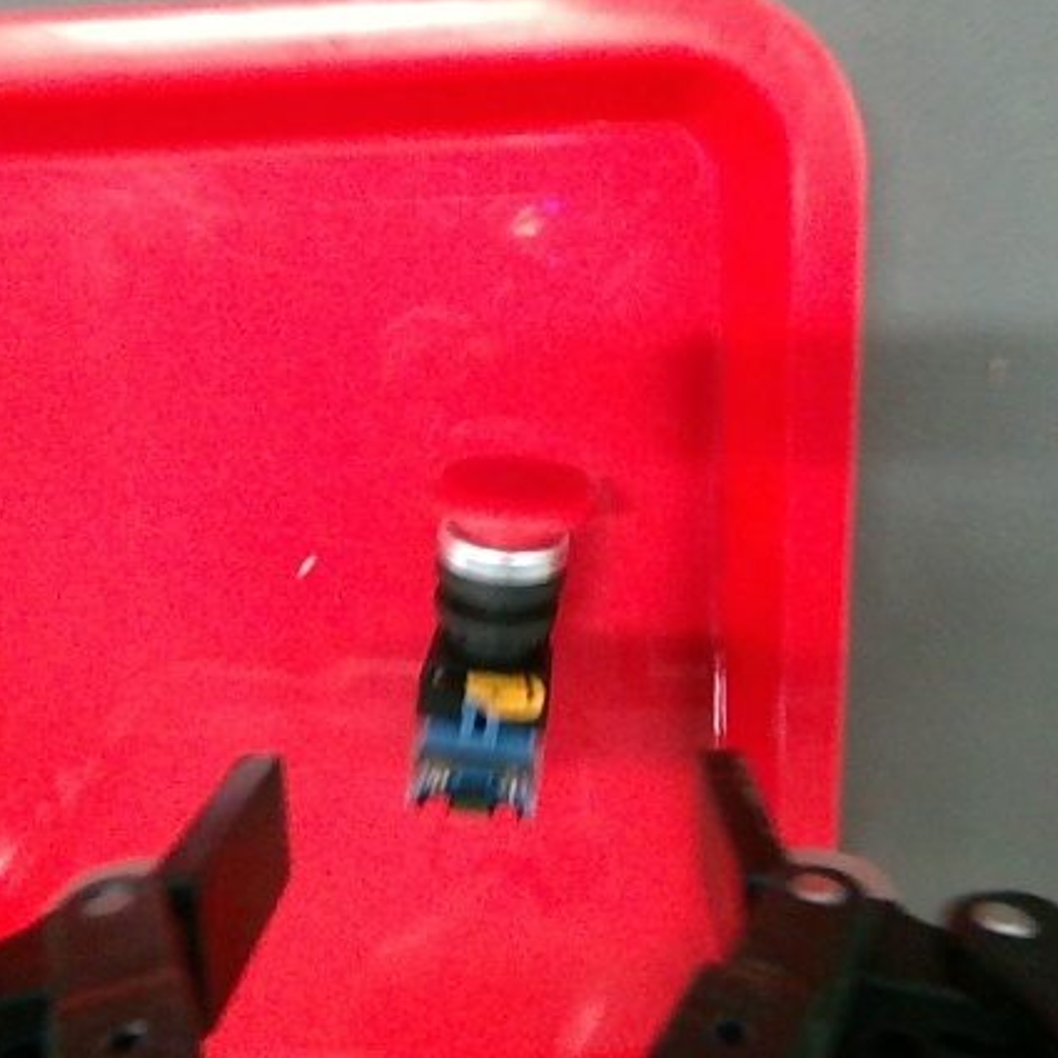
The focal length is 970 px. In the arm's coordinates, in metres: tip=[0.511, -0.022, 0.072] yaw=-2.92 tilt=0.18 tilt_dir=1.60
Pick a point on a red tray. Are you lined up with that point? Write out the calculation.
Red tray: at (138, 303)
Where the gripper would land: (514, 698)
Error right in the picture ~ -0.087 m
Error up in the picture ~ 0.083 m
Picture right, in the arm's axes = (cos(yaw), sin(yaw)) = (cos(-2.92), sin(-2.92)) = (-0.976, -0.220)
Picture up, in the arm's axes = (-sin(yaw), cos(yaw)) = (0.220, -0.976)
Move = error right * picture right + error up * picture up = -0.087 * (-0.976, -0.220) + 0.083 * (0.220, -0.976) = (0.103, -0.062) m
Target = tip + move = (0.511, -0.022) + (0.103, -0.062) = (0.614, -0.084) m
Length of the move = sqrt(0.103**2 + (-0.062)**2) = 0.120 m
Lined up (within 0.02 m)? 0.120 >= 0.02, so no
